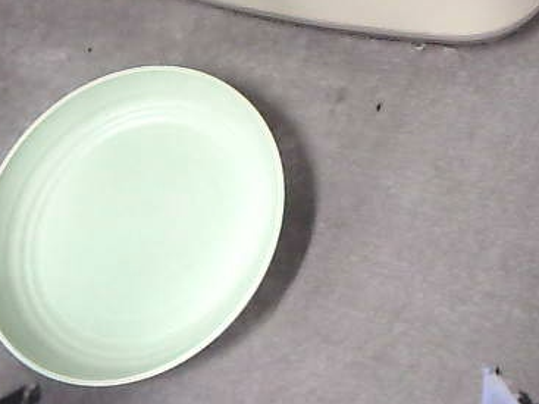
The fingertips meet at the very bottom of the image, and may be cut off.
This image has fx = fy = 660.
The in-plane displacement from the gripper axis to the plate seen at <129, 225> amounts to 0.084 meters left and 0.045 meters down.
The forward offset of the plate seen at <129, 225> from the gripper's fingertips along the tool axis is 0.268 meters.
